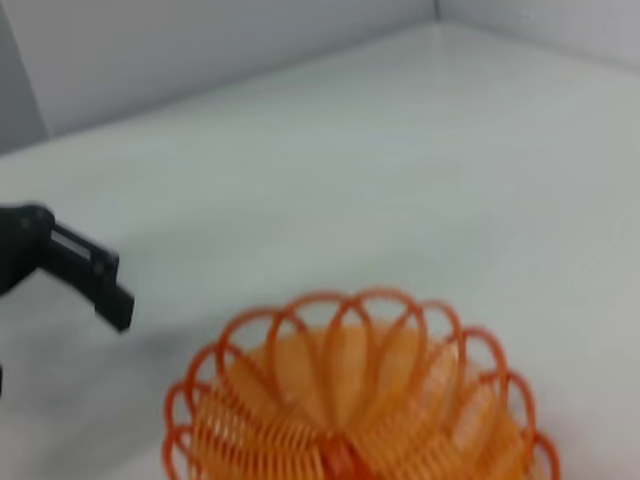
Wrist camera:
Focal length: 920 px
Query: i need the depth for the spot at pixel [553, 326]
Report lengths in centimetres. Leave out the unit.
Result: 42.5
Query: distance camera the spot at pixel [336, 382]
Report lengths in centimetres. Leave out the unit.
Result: 38.7
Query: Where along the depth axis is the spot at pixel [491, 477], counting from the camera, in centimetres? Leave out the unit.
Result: 31.8
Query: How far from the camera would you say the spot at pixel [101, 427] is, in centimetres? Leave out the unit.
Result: 41.7
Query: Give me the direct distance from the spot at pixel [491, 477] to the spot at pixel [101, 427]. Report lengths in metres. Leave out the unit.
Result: 0.186
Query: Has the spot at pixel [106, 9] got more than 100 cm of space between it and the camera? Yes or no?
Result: No
